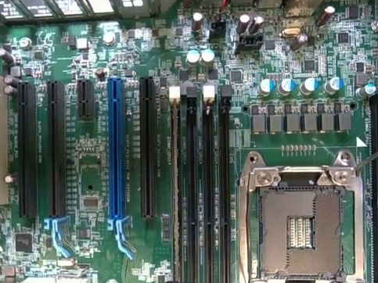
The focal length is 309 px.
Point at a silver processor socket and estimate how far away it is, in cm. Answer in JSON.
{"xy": [300, 230], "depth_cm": 19.5}
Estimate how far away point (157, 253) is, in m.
0.204
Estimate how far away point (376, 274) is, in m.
0.190
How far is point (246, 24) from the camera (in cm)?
19.0
